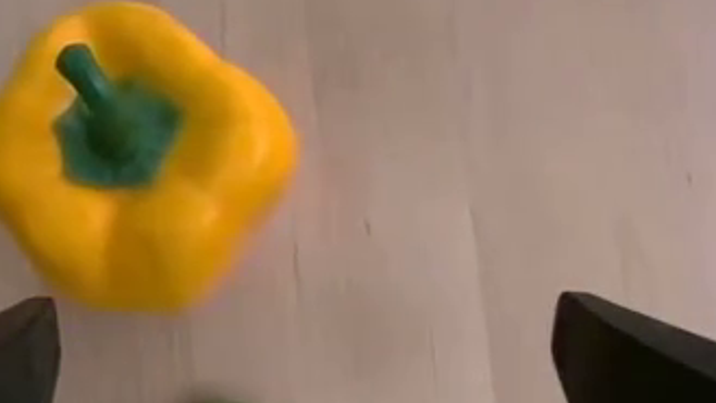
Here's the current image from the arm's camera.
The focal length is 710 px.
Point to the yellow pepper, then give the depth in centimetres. (133, 151), 14.7 centimeters
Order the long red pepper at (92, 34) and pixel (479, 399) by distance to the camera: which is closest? I can't see the long red pepper here.
